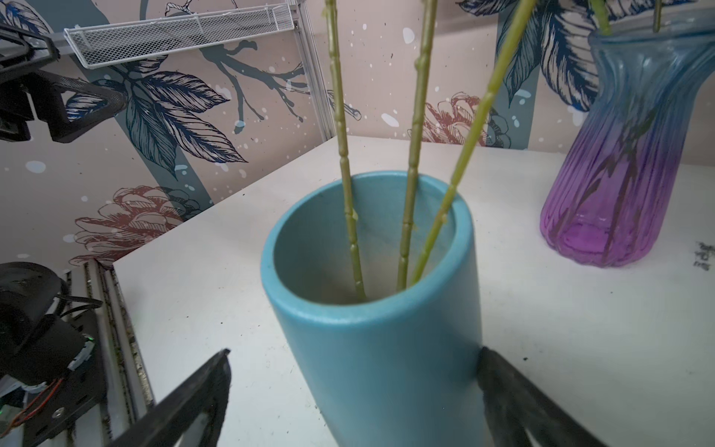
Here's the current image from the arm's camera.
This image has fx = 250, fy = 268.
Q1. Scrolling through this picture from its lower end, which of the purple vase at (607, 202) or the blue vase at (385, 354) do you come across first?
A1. The blue vase

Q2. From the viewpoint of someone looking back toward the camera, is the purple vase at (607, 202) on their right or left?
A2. Left

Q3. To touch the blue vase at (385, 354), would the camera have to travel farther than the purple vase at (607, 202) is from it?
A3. No

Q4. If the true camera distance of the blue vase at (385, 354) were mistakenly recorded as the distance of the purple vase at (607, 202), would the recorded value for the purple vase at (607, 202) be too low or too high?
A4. Too low

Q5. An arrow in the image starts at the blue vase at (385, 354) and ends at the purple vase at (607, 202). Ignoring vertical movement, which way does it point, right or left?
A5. Right

